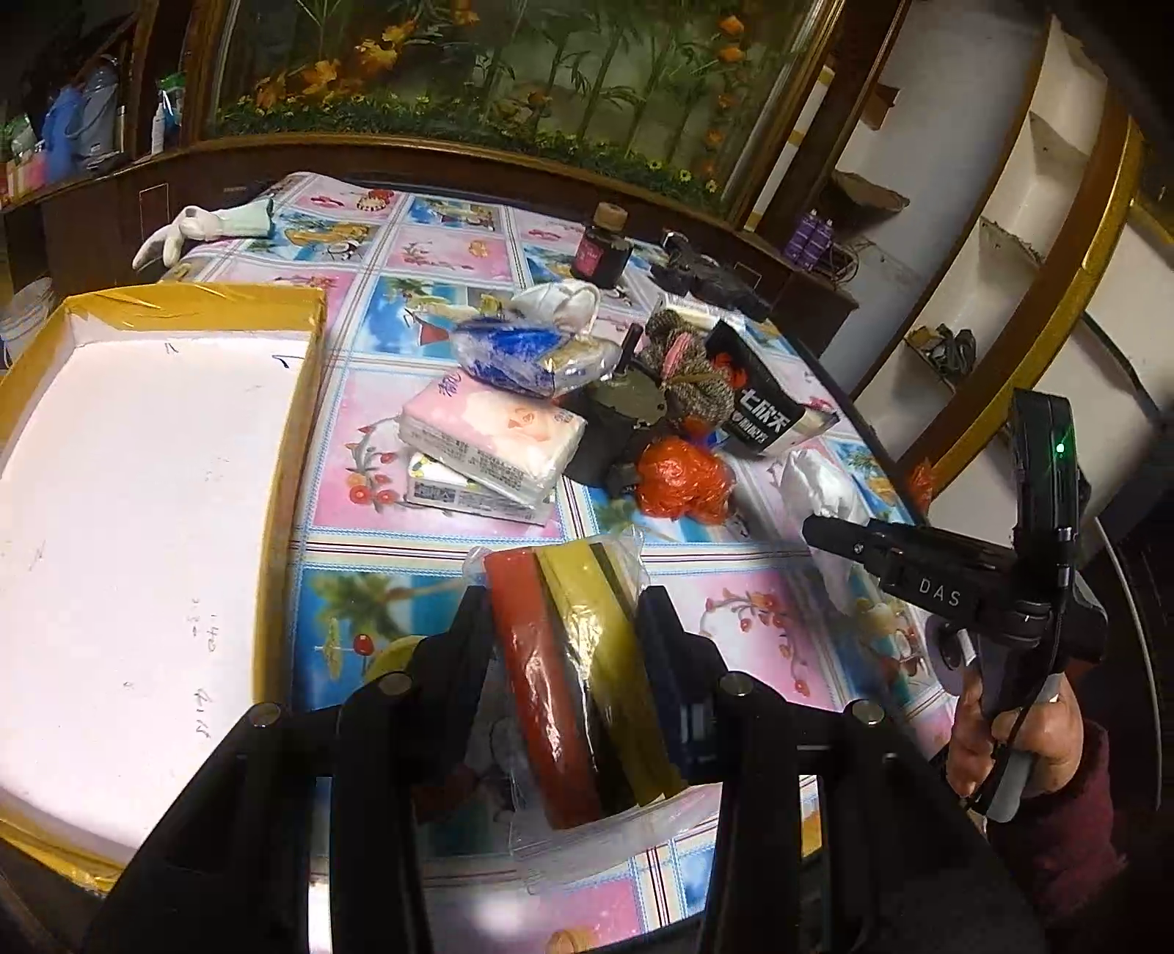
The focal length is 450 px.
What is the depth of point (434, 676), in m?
0.080
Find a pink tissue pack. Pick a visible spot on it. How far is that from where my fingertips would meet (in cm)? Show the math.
Where the fingertips would meet: at (563, 600), depth ≈ 13.1 cm
Pink tissue pack: at (507, 442), depth ≈ 19.2 cm
Forward = object depth - fingertip depth = 19.2 - 13.1 = 6.1 cm
Right of the fingertips ≈ -2.4 cm
Down from the fingertips ≈ -5.2 cm
Distance = √(forward² + right² + down²) = √(6.1² + (-2.4)² + (-5.2)²) = 8.4 cm
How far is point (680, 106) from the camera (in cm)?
101.7
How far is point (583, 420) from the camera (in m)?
0.221
